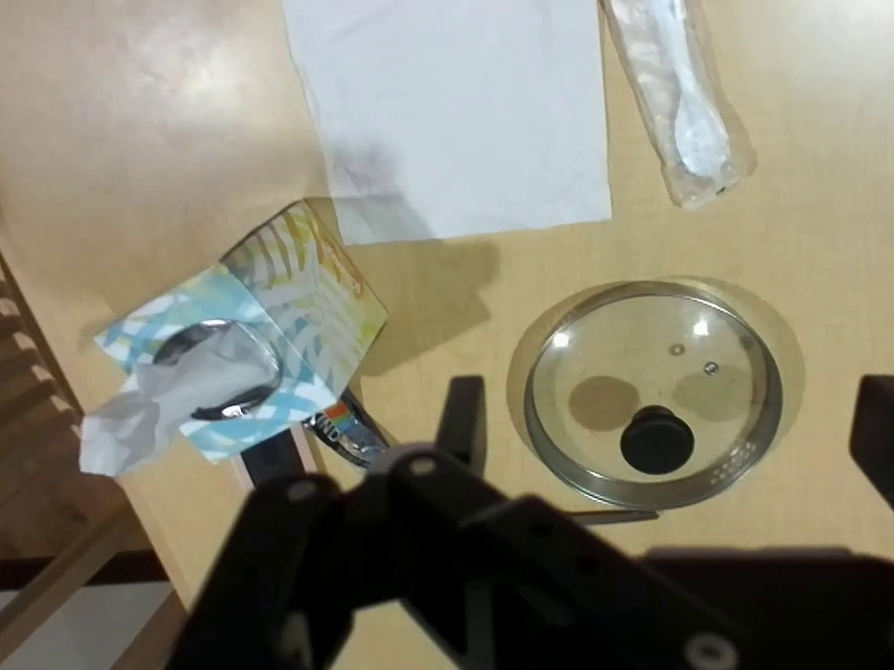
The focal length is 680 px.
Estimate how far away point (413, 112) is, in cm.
48.2
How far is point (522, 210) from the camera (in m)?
0.511
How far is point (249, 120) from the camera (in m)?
0.491
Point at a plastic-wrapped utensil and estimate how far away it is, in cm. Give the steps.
Pixel: (685, 103)
Edges: (639, 106), (714, 82)
Size in the image = √((714 - 639)² + (106 - 82)²) = 79 px
Physical size ≈ 5.2 cm
Depth = focal length × physical size / size in the image = 680 × 5.2 / 79 = 44.8 cm
